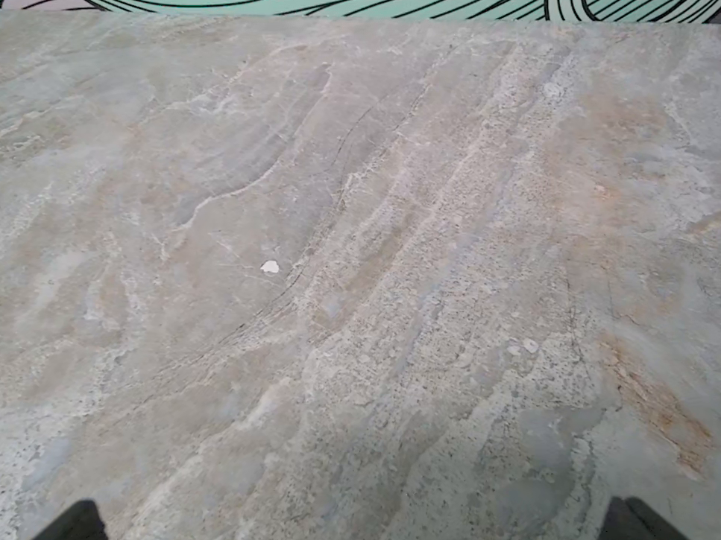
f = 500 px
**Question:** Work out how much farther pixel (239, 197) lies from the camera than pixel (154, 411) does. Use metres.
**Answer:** 0.073 m

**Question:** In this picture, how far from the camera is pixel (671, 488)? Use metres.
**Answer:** 0.180 m

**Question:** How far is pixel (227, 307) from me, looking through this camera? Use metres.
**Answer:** 0.231 m

